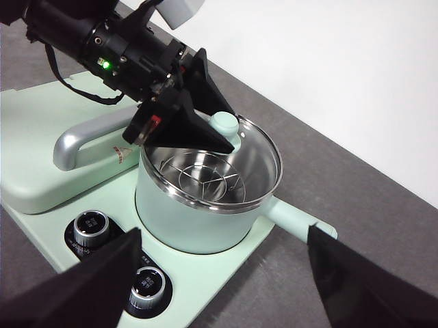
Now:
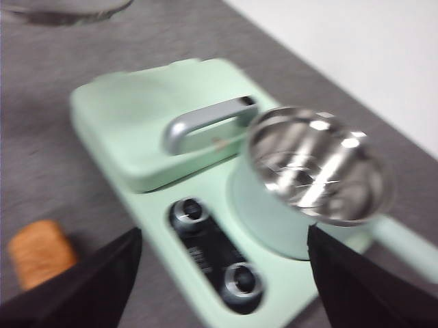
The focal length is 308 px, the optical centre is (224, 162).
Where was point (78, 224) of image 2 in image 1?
out of view
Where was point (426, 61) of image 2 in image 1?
[317, 58]
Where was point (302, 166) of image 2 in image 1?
[205, 163]
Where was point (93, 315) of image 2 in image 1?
on the gripper
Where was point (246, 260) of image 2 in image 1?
[154, 264]
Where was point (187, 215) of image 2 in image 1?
[86, 229]
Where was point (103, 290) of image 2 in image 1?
on the gripper
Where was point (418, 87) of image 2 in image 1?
[315, 82]
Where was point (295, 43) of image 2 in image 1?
hidden
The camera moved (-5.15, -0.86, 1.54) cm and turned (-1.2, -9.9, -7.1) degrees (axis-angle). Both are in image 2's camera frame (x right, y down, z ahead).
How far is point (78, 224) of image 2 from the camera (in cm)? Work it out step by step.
Match in image 1: out of view, so can't triangulate
Estimated depth ≈ 36.0 cm
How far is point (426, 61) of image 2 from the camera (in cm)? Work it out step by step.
Match in image 1: (317, 58)
Lens distortion: small
Without the rotation = (317, 58) rotated by (1.2, 9.9, 7.1) degrees = (394, 59)
Parallax in x = 394 - 426 = -32 px
Pixels from centre = 394 - 224 = 170 px
Depth = (focal length · move right - pixels from centre · move ahead) / parallax = (308 · (-5.15) - 170 · 1.54) / (-32) = (-1586.2 - 261.8) / (-32) = -1848 / (-32) = 57.8 cm
